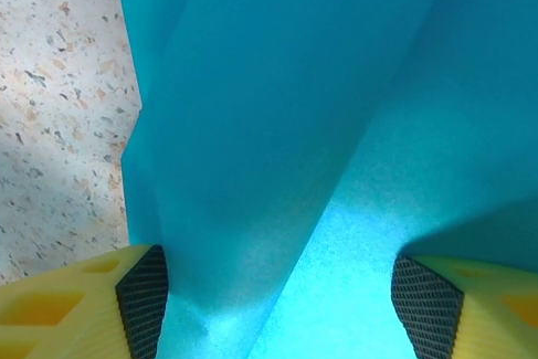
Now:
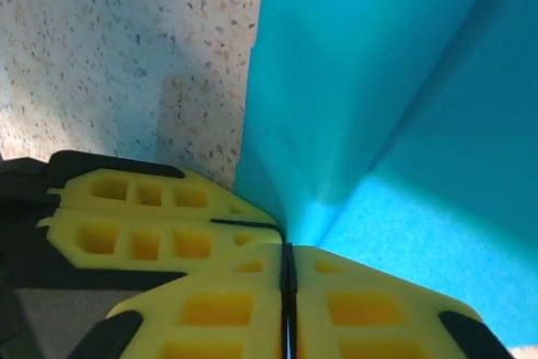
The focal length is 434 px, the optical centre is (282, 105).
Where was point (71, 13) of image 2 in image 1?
out of view
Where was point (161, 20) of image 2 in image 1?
[37, 115]
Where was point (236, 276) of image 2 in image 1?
on the gripper
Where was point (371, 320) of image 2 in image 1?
on the gripper
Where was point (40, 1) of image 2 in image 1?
out of view
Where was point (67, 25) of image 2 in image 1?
out of view
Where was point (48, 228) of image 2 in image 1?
out of view
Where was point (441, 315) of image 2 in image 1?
on the gripper
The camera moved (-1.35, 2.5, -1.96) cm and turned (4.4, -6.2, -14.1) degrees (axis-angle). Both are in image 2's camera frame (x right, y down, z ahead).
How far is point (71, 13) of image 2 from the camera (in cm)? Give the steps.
In image 1: out of view, so can't triangulate
Depth ≈ 17.0 cm
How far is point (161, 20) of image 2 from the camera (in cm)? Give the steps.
In image 1: (37, 115)
Lens distortion: small
Without the rotation = (37, 115) rotated by (-4.4, 6.2, 14.1) degrees = (96, 95)
Disparity in y = 95 - 20 = 75 px
Pixels from centre = 95 - 105 = -10 px
Depth = (focal length * move down - pixels from centre * move ahead) / disparity = (434 * 2.5 - (-10) * (-1.96)) / 75 = (1085 - 19.6) / 75 = 1065.4 / 75 = 14.2 cm
